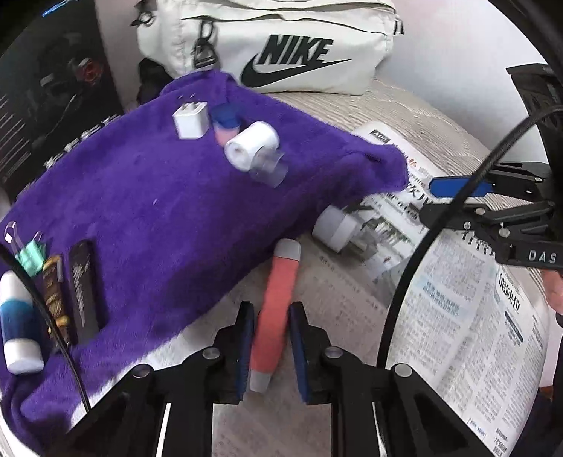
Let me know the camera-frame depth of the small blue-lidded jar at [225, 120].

16.7 centimetres

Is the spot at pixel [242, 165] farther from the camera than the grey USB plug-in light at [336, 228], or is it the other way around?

the spot at pixel [242, 165]

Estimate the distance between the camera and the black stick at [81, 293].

10.2 centimetres

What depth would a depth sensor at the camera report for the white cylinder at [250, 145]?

15.8 centimetres

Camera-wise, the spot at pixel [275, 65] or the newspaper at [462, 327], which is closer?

the newspaper at [462, 327]

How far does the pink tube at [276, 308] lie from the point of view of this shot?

11.5 centimetres

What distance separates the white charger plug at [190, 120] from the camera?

18.6 centimetres

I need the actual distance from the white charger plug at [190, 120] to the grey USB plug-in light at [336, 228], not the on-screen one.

16.2 centimetres

